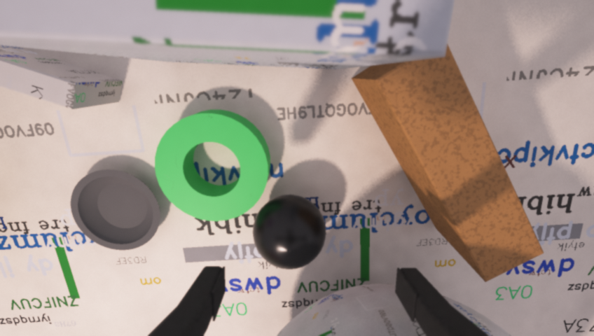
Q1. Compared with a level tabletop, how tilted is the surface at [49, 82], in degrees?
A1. 0°

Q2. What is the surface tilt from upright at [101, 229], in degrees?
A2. 44°

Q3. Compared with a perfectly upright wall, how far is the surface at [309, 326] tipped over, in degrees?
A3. 14°

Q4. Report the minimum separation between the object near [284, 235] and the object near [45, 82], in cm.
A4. 10.1 cm

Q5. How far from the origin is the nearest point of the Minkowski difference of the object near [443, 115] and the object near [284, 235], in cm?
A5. 5.5 cm

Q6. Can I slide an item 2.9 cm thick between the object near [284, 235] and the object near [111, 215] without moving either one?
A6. yes

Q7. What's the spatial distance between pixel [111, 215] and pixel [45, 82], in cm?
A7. 9.1 cm

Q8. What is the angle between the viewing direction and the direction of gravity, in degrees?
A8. 17°

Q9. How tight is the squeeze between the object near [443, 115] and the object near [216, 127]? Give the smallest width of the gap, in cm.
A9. 6.1 cm

